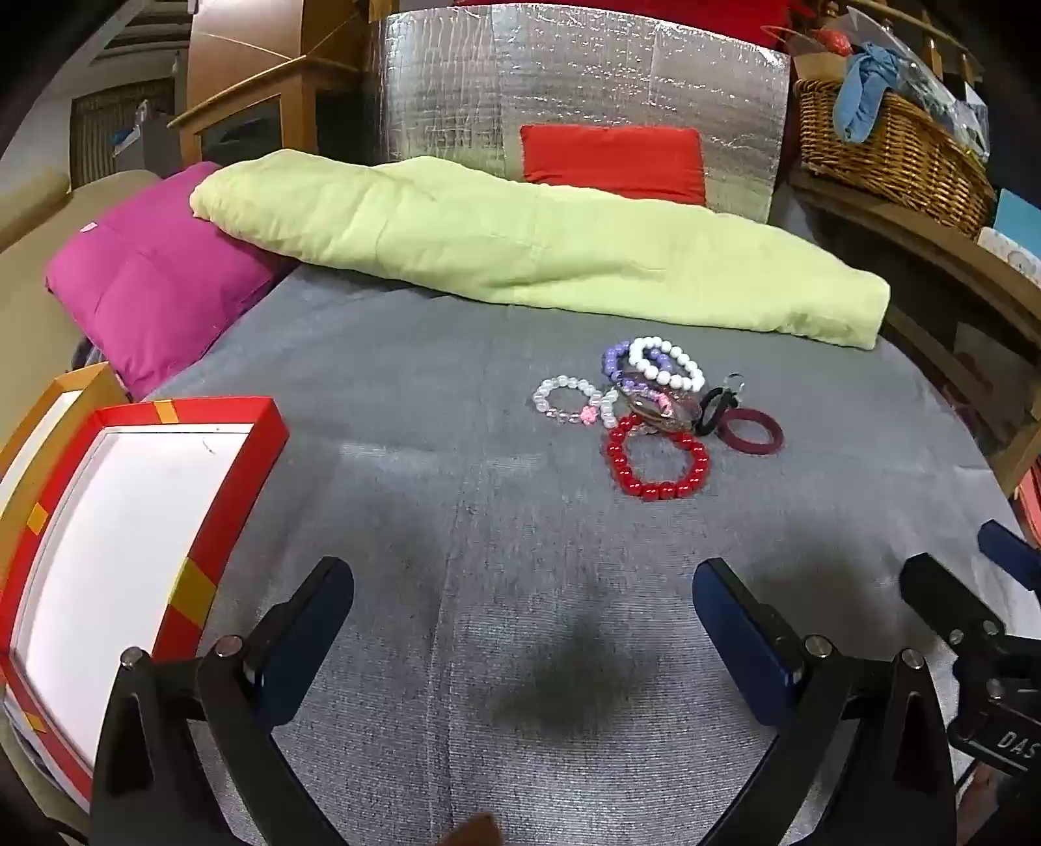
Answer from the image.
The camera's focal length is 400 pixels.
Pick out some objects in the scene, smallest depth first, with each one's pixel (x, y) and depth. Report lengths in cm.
red bead bracelet: [696, 476]; 20.8 cm
maroon hair tie: [723, 431]; 23.7 cm
black hair tie: [706, 424]; 25.0 cm
white bead bracelet: [601, 405]; 26.0 cm
white bead bracelet: [695, 380]; 27.7 cm
light green blanket: [436, 224]; 33.5 cm
red pillow: [630, 162]; 67.2 cm

